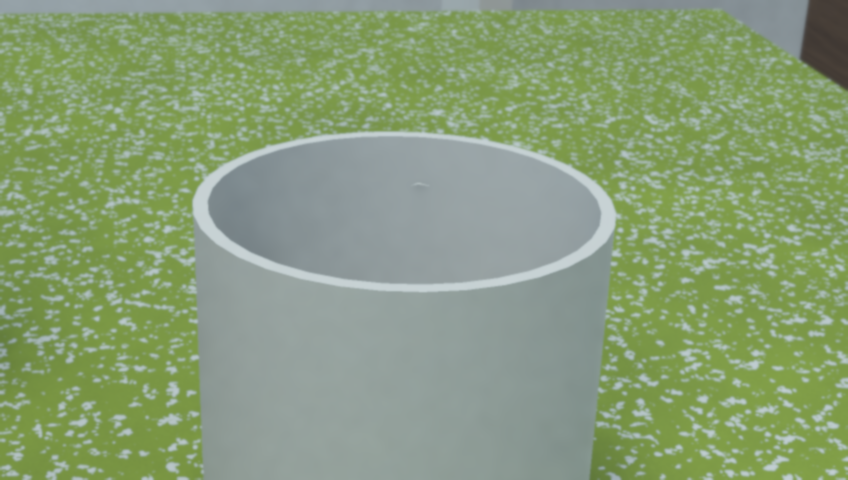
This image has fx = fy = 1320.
(1) Where along the depth axis is the mug located at [400, 347], counting from the camera, in cm? Return JSON.
Solution: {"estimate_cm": 24.3}
(2) How far off is the spot at [380, 335] from whoever took this picture, in cm? Return JSON.
Solution: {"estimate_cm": 24.2}
(3) How far would I have to move to get from the mug located at [400, 347] to the spot at [655, 364] in a straight line, in cm? Return JSON.
Solution: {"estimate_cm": 16.6}
(4) At what distance from the camera does the spot at [400, 142] appear, in cm? Return JSON.
Solution: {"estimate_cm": 31.7}
